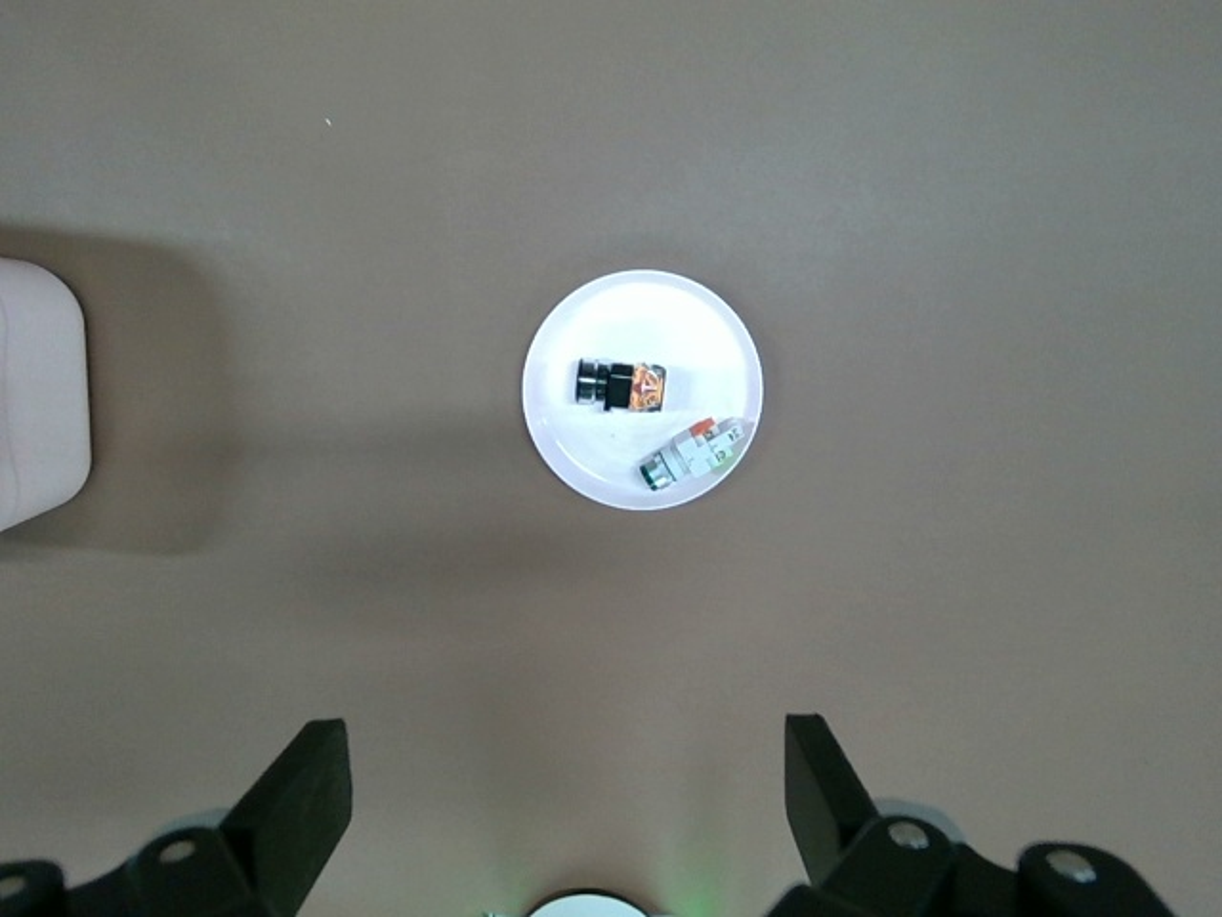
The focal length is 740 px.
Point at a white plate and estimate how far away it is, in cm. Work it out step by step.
Pixel: (631, 316)
Edges: (643, 270), (643, 509)
Apparent size = 509 - 270 = 239 px
Actual size ≈ 18.4 cm
Distance from the camera = focal length · actual size / apparent size = 740 · 18.4 / 239 = 57.0 cm
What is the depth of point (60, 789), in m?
0.68
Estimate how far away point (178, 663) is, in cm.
64.8
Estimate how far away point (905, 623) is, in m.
0.62
